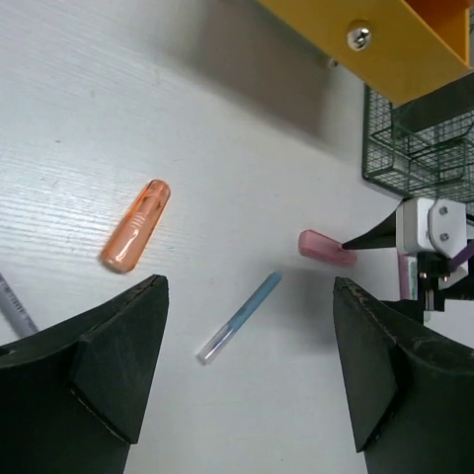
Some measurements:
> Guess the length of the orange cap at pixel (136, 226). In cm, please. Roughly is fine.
Approx. 9 centimeters
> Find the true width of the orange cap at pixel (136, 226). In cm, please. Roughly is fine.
Approx. 3 centimeters
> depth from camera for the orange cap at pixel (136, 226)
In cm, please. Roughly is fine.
Approx. 32 centimeters
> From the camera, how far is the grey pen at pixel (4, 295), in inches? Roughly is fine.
Approx. 10 inches
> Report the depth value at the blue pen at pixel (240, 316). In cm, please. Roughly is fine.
Approx. 37 centimeters
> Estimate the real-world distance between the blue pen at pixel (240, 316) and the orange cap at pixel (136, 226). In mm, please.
Approx. 128 millimeters
